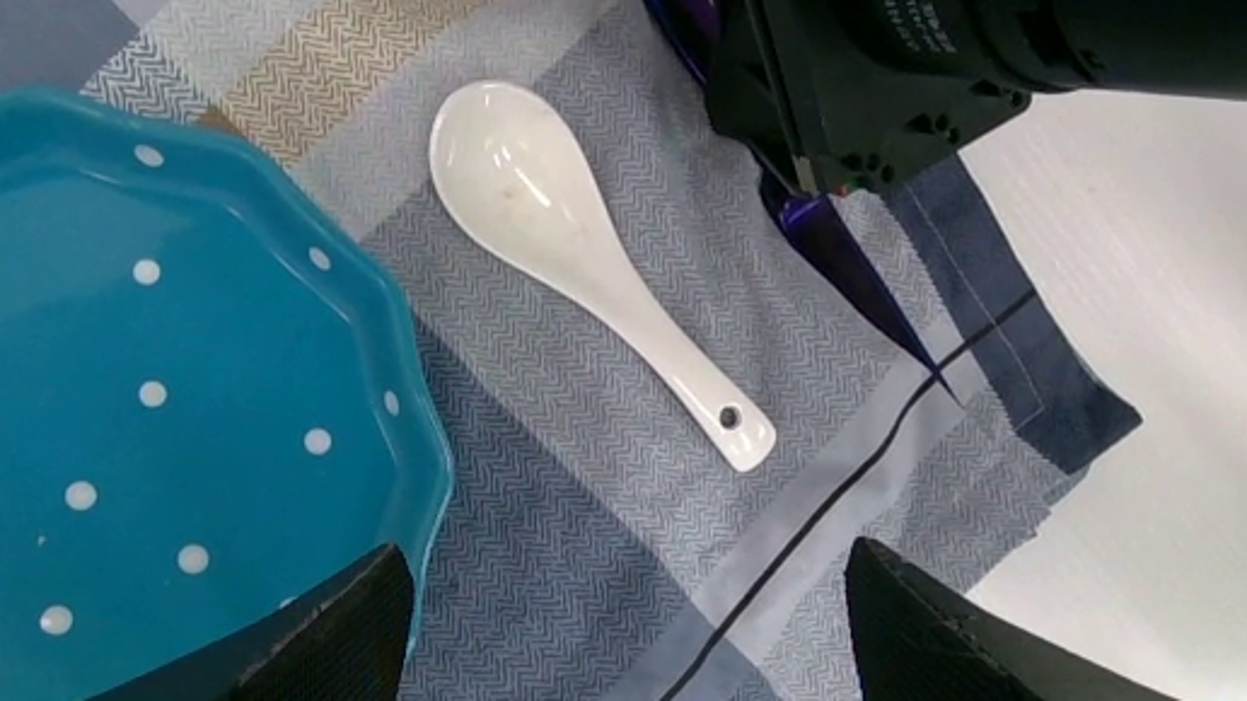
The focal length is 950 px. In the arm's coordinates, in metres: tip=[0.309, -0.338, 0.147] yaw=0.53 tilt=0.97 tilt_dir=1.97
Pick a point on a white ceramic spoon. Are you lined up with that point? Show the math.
White ceramic spoon: pixel (508, 160)
Spot straight below the gripper: (548, 547)
Error right in the image ≈ -0.013 m
Error up in the image ≈ 0.107 m
Image right, in the arm's axes = (cos(yaw), sin(yaw)) = (cos(0.53), sin(0.53)) = (0.863, 0.506)
Image up, in the arm's axes = (-sin(yaw), cos(yaw)) = (-0.506, 0.863)
Move = error right * image right + error up * image up = -0.013 * (0.863, 0.506) + 0.107 * (-0.506, 0.863) = (-0.065, 0.086) m
New position = tip + move = (0.309, -0.338) + (-0.065, 0.086) = (0.244, -0.252) m
Length of the move = sqrt((-0.065)^2 + 0.086^2) = 0.108 m
Lined up (within 0.02 m)? 0.108 >= 0.02, so no
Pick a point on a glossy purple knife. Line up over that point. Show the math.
Glossy purple knife: pixel (685, 15)
Spot straight below the gripper: (548, 547)
Error right in the image ≈ 0.039 m
Error up in the image ≈ 0.158 m
Image right, in the arm's axes = (cos(yaw), sin(yaw)) = (cos(0.53), sin(0.53)) = (0.863, 0.506)
Image up, in the arm's axes = (-sin(yaw), cos(yaw)) = (-0.506, 0.863)
Move = error right * image right + error up * image up = 0.039 * (0.863, 0.506) + 0.158 * (-0.506, 0.863) = (-0.046, 0.156) m
New position = tip + move = (0.309, -0.338) + (-0.046, 0.156) = (0.263, -0.182) m
Length of the move = sqrt((-0.046)^2 + 0.156^2) = 0.163 m
Lined up to begin with (within 0.02 m)? 0.163 >= 0.02, so no
